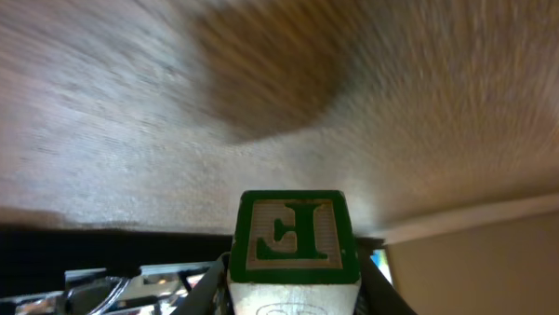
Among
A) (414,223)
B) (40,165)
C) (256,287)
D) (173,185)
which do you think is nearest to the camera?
(256,287)

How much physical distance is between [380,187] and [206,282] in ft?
0.42

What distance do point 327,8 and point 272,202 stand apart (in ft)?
0.16

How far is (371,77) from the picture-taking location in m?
0.07

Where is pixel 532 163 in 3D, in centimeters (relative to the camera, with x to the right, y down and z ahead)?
(15.2, 0.4, 17.7)

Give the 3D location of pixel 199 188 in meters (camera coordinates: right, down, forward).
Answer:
(-0.033, 0.013, 0.126)

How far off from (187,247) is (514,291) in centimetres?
78.4

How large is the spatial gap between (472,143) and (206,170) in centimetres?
10.9

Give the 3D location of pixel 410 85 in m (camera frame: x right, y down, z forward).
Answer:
(0.033, -0.018, 0.076)

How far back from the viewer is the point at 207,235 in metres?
0.23

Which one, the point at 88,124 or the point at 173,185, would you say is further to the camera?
the point at 173,185

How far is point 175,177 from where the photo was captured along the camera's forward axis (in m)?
0.11

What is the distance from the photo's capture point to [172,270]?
8.76 inches

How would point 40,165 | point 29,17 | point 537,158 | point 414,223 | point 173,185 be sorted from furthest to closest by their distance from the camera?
point 414,223, point 537,158, point 173,185, point 40,165, point 29,17

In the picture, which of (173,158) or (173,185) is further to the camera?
(173,185)

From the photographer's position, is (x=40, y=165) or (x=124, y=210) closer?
(x=40, y=165)

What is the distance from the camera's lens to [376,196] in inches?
7.58

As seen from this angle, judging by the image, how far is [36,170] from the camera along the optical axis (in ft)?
0.29

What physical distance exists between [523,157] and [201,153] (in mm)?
169

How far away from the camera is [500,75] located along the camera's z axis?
7.8 cm

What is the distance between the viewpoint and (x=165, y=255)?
204 millimetres

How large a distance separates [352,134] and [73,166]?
8.6 cm

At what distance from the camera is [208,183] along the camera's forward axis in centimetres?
12.1
